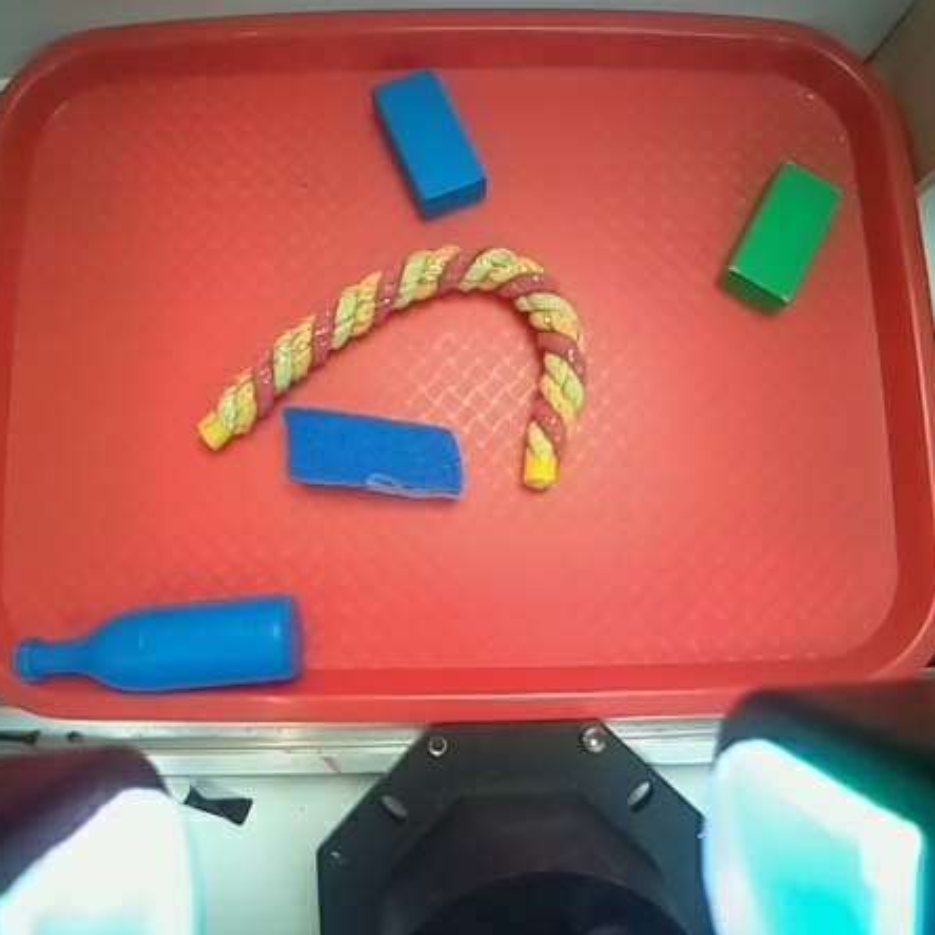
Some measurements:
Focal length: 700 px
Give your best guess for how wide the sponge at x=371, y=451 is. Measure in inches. 1.1 inches
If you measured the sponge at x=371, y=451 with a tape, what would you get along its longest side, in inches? 2.6 inches
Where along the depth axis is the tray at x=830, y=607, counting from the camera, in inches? 11.1 inches
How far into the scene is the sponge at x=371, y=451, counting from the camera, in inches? 10.4 inches
